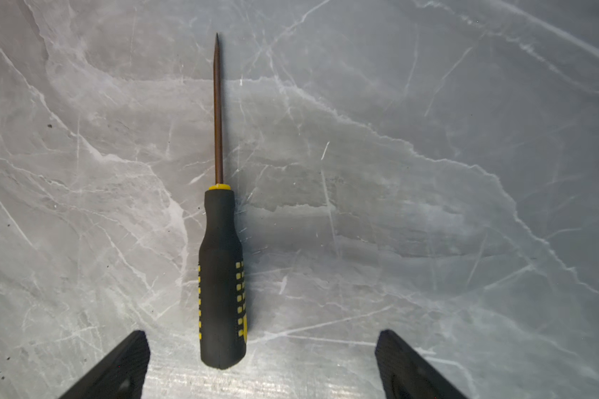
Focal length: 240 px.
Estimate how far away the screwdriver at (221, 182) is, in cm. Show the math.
Physical size ≈ 18.4 cm
Edges: (220, 52), (223, 368)
Size in pixels = √((223 − 220)² + (368 − 52)²) = 316 px
Distance = focal length × physical size / size in pixels = 240 × 18.4 / 316 = 14.0 cm
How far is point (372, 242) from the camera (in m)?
0.147
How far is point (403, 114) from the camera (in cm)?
14.9
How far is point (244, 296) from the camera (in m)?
0.139
